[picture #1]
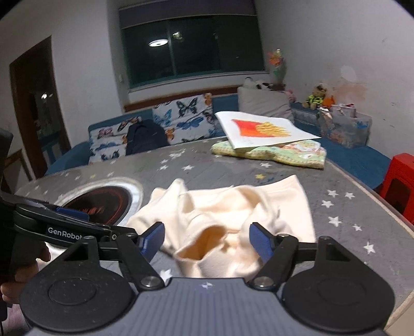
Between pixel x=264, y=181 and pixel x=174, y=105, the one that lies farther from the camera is pixel x=174, y=105.
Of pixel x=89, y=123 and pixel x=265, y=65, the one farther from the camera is pixel x=265, y=65.
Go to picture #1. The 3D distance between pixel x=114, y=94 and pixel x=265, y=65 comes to 2.2 m.
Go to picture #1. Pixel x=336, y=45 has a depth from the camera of 1.1 m.
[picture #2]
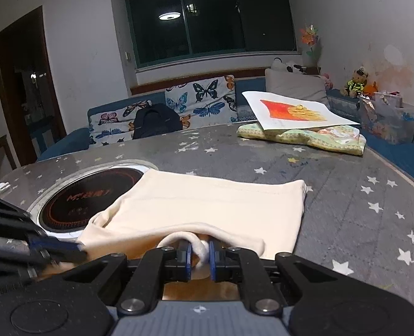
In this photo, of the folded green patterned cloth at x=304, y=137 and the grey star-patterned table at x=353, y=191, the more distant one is the folded green patterned cloth.
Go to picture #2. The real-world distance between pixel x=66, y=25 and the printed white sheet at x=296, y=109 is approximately 2.3 m.
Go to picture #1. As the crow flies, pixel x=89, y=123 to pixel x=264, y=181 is 2.2 m.
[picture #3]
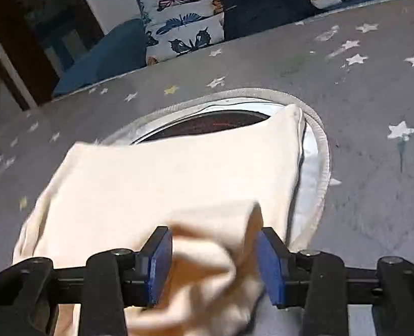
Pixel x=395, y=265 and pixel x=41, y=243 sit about 0.3 m from each other.
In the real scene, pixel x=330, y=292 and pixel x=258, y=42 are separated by 0.5 m, point to point.
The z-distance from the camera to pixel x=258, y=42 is 0.5 m.
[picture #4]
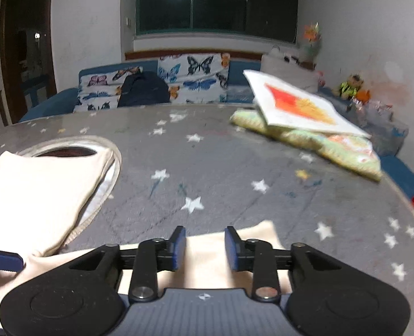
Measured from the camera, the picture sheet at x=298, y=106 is 0.4 m away.
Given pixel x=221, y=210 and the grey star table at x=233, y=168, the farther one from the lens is the grey star table at x=233, y=168.
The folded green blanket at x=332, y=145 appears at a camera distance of 0.3 m.
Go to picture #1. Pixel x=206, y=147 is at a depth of 0.6 m.
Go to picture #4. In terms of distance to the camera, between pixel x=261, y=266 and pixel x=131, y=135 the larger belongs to pixel x=131, y=135.
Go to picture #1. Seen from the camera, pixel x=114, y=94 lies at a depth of 1.8 m.
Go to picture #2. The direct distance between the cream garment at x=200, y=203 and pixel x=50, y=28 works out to 2.5 m.
